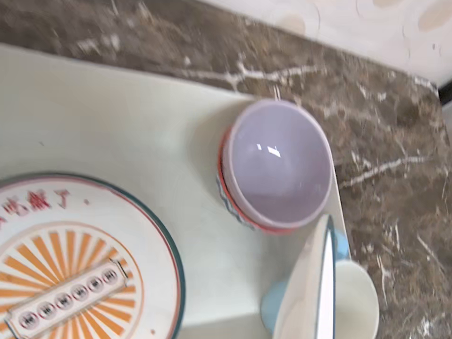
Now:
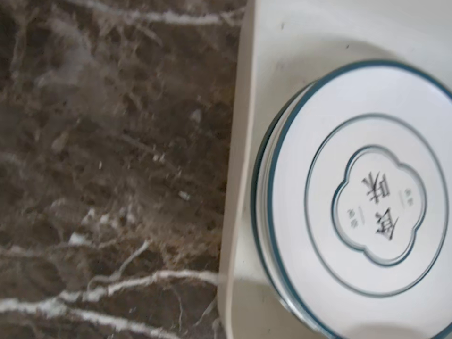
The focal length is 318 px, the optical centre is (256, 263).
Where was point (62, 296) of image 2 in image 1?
out of view
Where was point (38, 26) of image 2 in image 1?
out of view
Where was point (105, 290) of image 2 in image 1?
out of view
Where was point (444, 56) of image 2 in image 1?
[141, 137]
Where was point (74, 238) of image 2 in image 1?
out of view
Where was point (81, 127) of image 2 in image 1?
out of view
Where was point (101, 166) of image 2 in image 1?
out of view
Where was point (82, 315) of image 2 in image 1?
out of view
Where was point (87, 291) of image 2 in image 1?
out of view
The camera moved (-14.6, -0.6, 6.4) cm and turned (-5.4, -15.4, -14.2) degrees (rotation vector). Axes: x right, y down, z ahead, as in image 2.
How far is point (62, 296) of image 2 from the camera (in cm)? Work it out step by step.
In image 1: out of view, so can't triangulate
Depth ≈ 19.1 cm
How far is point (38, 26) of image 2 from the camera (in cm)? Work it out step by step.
In image 1: out of view, so can't triangulate
Depth ≈ 18.6 cm
